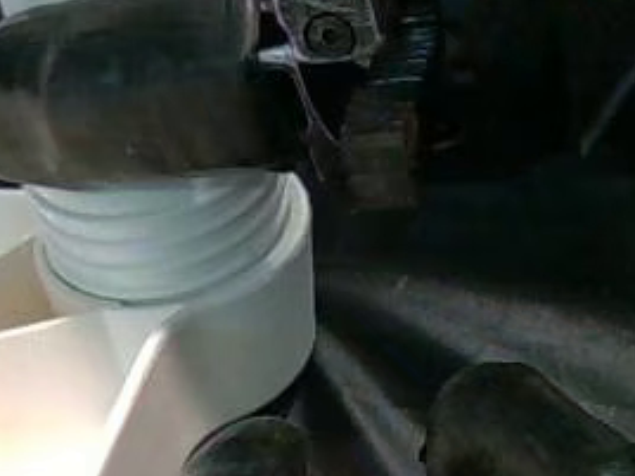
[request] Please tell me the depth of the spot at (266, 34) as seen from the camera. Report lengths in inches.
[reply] 4.5 inches
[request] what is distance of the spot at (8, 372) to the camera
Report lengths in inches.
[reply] 6.4 inches
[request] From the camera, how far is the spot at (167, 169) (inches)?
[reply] 5.1 inches
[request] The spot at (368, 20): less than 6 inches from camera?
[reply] Yes
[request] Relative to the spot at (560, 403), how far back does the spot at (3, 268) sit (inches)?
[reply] 3.7 inches
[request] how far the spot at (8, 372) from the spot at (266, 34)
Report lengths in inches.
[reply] 3.3 inches
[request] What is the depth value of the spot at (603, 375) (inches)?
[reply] 7.4 inches
